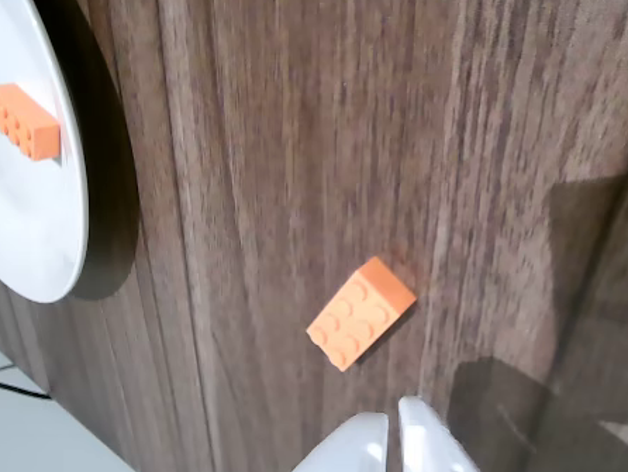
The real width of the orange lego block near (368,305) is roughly 16 mm.
